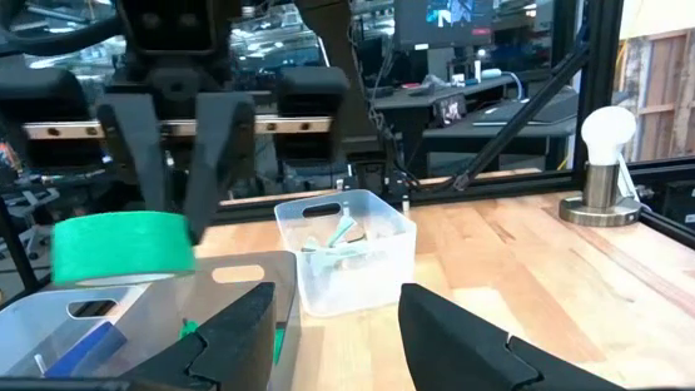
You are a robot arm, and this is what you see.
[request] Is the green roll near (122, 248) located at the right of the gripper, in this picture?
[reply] No
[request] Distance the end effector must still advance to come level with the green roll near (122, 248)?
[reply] 4.9 centimeters
